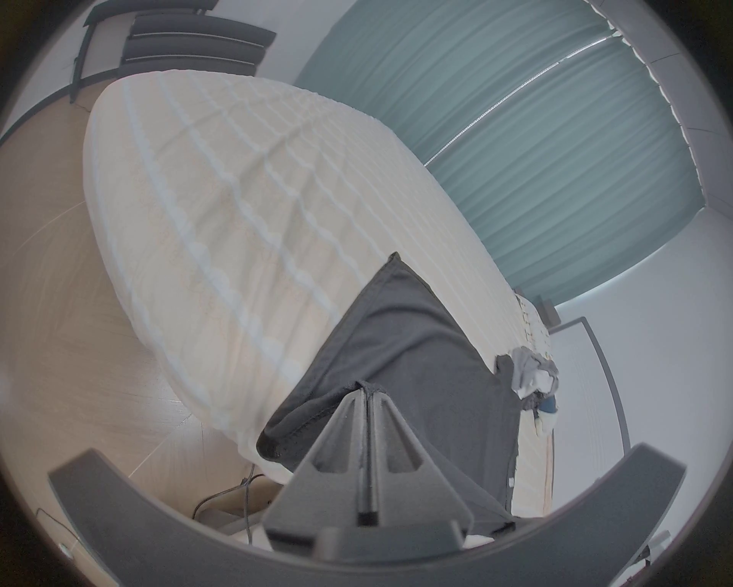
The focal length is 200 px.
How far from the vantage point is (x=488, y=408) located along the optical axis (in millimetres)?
344

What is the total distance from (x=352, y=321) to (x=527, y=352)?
2.344 ft

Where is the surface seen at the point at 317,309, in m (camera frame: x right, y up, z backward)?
(-0.049, -0.016, -0.201)

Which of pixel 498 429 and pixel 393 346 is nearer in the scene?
pixel 393 346

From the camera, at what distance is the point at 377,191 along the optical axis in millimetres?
440

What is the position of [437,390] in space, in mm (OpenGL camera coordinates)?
(106, -141, -263)

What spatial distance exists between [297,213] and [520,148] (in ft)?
5.633

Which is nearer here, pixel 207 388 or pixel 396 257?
pixel 207 388

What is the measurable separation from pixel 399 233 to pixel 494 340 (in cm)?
45.2

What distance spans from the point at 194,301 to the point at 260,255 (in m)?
0.078

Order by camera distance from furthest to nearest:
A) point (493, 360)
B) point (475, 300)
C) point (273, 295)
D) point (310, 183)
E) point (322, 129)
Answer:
point (475, 300)
point (493, 360)
point (322, 129)
point (310, 183)
point (273, 295)

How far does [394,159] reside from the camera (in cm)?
69.9

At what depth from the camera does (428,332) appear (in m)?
0.302

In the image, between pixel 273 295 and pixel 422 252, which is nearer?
pixel 273 295

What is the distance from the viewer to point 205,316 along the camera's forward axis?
5.09 inches

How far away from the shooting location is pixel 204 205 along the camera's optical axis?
0.158 metres

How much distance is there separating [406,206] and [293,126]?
33.9cm

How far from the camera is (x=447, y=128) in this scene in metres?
1.155

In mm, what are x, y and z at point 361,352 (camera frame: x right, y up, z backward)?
(-4, -62, -206)

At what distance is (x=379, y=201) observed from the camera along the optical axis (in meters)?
0.418

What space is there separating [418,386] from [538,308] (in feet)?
6.264

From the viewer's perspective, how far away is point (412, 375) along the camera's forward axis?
24.4cm

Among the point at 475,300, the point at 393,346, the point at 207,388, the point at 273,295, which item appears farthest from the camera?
the point at 475,300
